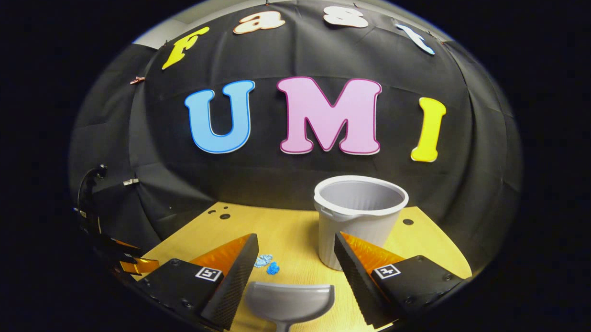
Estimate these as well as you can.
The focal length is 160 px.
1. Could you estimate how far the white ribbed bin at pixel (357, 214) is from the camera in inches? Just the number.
9.1
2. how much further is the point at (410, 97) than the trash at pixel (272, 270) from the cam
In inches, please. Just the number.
4.0
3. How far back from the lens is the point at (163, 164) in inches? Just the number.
22.1
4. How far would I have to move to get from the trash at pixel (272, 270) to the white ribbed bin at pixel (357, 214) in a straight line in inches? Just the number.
11.6
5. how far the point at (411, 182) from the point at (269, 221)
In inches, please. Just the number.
25.9
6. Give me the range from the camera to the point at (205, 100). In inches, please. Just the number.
19.9
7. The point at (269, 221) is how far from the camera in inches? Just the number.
23.4
